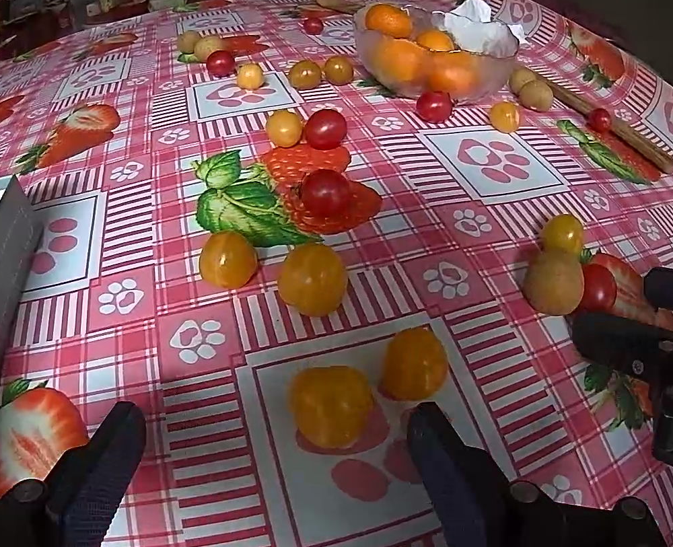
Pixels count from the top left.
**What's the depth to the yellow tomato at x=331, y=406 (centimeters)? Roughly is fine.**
11

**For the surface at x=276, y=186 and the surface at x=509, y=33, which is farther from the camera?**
surface at x=509, y=33

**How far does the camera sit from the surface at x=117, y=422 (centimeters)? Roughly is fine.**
9

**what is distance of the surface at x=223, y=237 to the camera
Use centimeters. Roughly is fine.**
15

